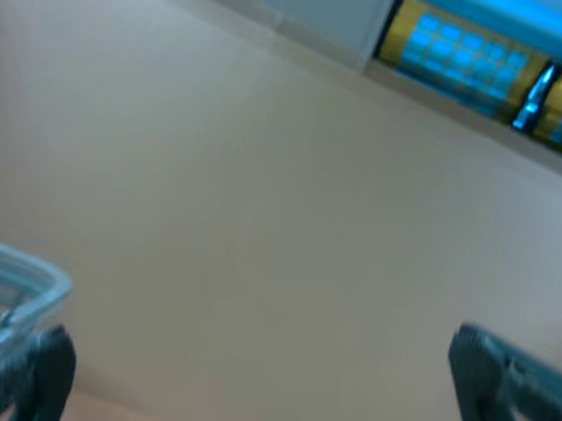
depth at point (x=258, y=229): 707 mm.
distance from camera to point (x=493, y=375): 80 mm.
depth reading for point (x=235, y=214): 700 mm.
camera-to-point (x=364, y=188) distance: 720 mm.
